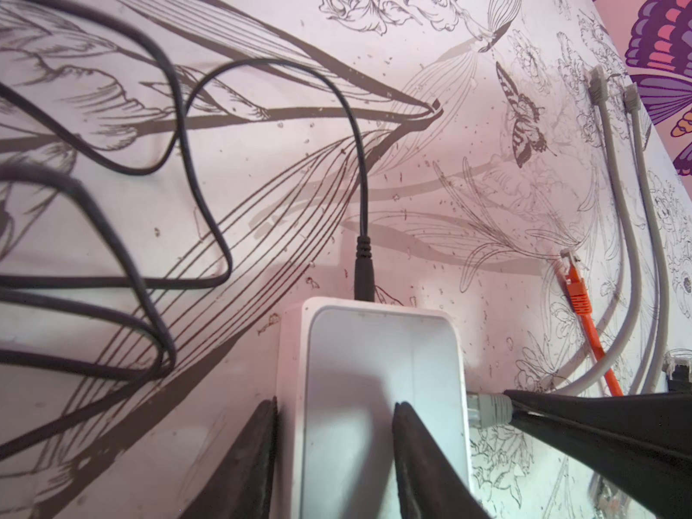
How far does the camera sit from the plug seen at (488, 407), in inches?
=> About 5.1 inches from the camera.
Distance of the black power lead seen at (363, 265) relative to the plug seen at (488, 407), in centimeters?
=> Somewhere around 8.0 centimeters.
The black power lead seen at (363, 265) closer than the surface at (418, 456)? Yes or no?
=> No.
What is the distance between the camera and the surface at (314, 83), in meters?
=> 0.143 meters or so.
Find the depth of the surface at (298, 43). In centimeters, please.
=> 14.4 centimeters, roughly.
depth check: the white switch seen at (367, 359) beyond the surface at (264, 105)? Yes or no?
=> No.
